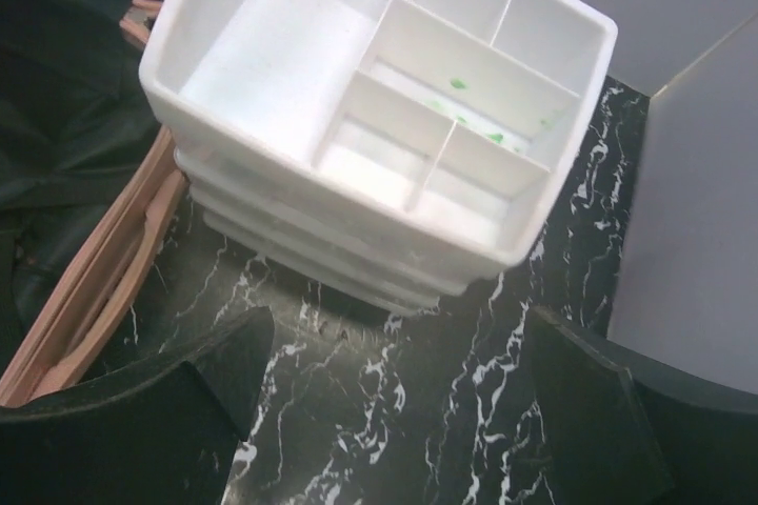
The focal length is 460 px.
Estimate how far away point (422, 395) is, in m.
0.460
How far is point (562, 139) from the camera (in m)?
0.273
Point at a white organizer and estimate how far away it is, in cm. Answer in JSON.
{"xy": [378, 137], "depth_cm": 28.6}
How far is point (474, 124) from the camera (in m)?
0.304
